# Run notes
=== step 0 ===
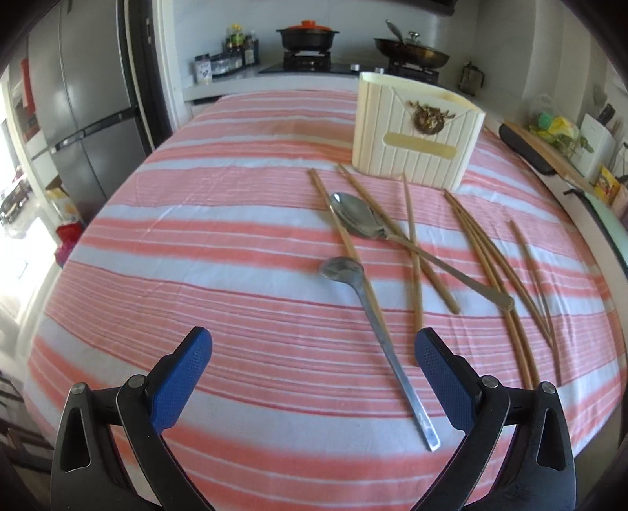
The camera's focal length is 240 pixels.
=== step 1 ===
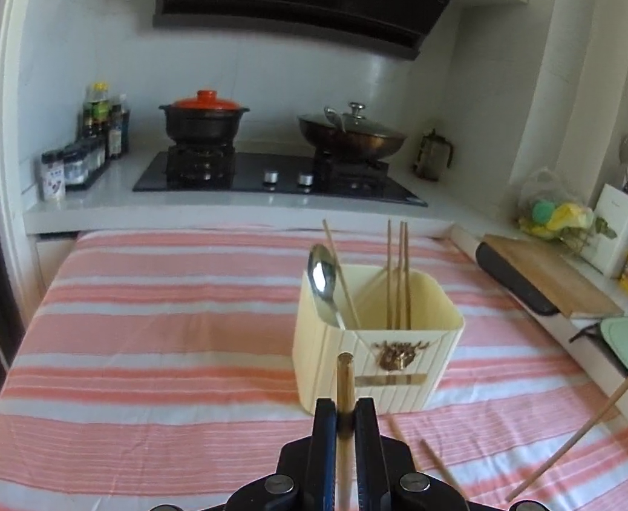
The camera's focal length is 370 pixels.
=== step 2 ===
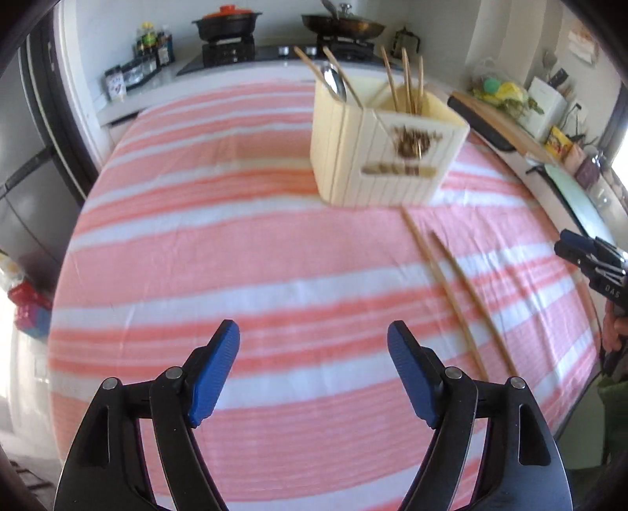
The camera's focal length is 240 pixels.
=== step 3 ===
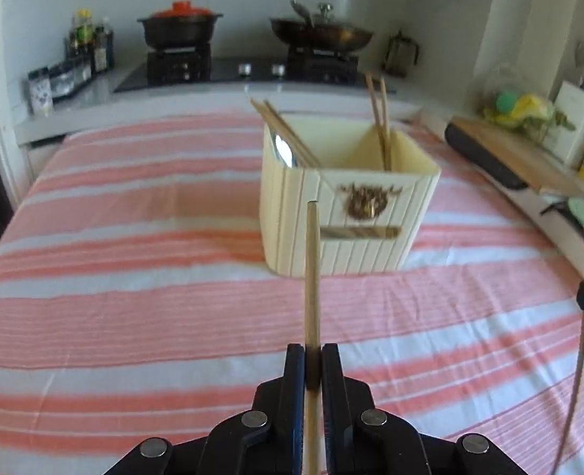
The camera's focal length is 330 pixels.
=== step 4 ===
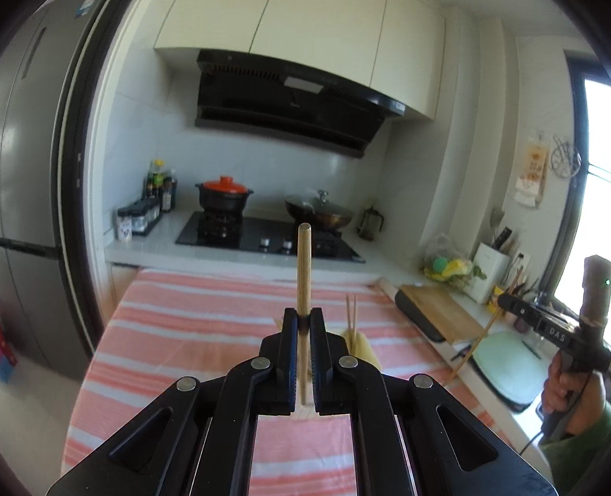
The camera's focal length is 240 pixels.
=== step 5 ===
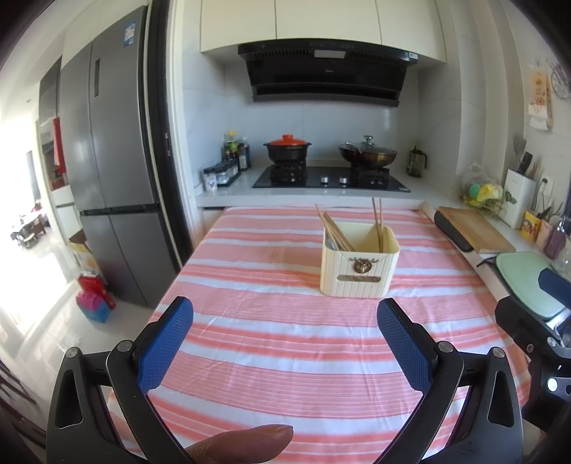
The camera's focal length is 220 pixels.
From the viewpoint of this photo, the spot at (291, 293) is 48.6 cm away.
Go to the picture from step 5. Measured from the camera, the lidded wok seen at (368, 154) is 92.0 cm away.
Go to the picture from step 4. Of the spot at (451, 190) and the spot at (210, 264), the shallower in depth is the spot at (210, 264).
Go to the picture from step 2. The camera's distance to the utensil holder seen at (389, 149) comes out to 20.9 cm.
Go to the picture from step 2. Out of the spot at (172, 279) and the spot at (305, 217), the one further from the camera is the spot at (305, 217).
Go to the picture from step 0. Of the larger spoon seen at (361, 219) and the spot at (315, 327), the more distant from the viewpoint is the larger spoon seen at (361, 219).
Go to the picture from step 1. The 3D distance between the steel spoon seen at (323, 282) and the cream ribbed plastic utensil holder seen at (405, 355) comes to 11.3 cm.
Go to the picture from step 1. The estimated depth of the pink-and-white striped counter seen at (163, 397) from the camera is 36.2 cm.
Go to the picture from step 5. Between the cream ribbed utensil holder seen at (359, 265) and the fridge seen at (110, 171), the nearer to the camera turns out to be the cream ribbed utensil holder.
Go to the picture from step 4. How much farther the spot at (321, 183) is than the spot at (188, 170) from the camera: 22.3 cm.
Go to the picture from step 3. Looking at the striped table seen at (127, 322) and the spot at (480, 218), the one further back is the spot at (480, 218).
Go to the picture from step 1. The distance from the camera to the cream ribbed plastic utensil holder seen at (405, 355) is 34.5 cm.
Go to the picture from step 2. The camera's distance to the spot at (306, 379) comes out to 17.4 cm.
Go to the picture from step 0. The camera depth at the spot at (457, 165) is 25.4 cm.
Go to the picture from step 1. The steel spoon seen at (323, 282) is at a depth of 39.2 cm.
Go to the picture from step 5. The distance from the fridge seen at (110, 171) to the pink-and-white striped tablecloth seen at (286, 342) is 112.7 cm.
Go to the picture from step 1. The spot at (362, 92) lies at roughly 126.5 cm from the camera.
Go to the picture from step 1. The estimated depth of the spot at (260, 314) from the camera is 52.5 cm.
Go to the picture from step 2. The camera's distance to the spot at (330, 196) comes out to 26.5 cm.
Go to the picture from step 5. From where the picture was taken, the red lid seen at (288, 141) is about 102.7 cm away.
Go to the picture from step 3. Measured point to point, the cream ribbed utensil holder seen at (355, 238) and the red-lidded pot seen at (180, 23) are 78.1 cm apart.
